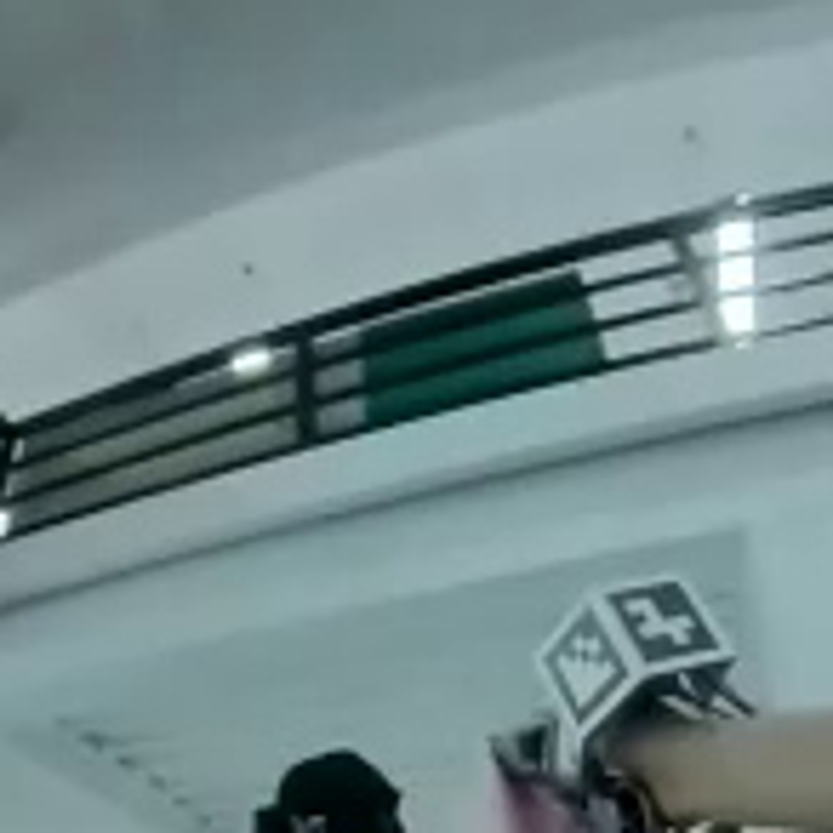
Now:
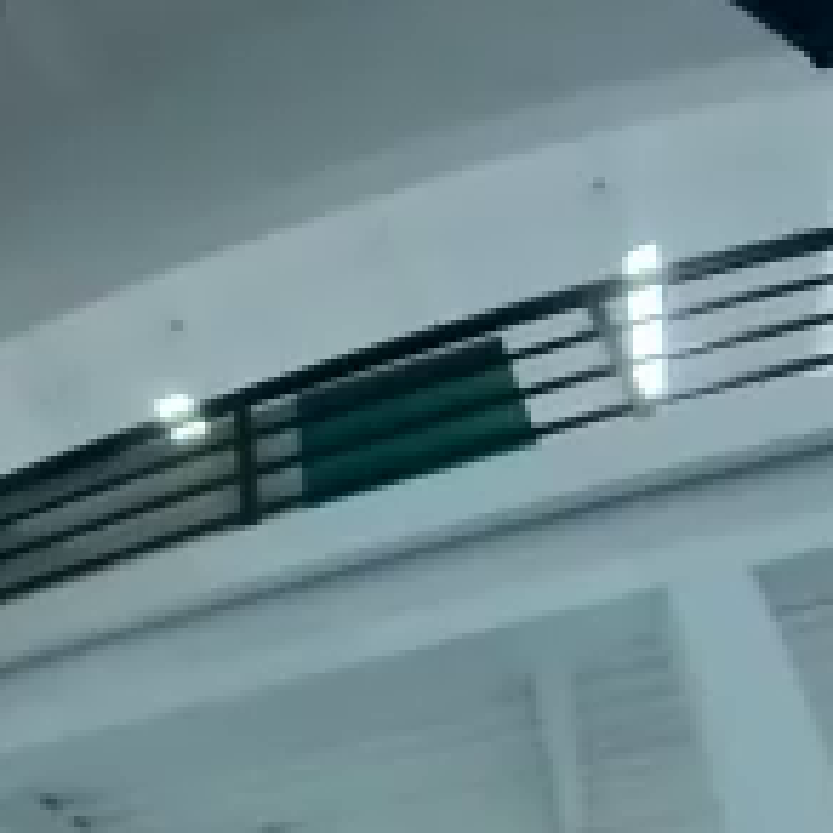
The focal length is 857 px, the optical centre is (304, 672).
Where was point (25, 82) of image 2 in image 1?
[95, 15]
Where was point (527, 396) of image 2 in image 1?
[603, 329]
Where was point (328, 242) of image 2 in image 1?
[405, 186]
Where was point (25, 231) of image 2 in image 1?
[93, 165]
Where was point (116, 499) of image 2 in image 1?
[173, 428]
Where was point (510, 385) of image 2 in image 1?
[586, 317]
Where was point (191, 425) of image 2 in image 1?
[252, 355]
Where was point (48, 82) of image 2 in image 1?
[118, 15]
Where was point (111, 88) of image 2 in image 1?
[182, 21]
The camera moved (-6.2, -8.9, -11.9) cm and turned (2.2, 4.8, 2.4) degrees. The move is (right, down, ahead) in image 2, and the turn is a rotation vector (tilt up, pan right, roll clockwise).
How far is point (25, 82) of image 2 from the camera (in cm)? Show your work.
Match in image 1: (95, 15)
Lens distortion: too large to triangulate
Estimated depth ≈ 366.0 cm
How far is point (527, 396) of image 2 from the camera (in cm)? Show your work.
Match in image 1: (603, 329)
Lens distortion: too large to triangulate
Estimated depth ≈ 275.2 cm
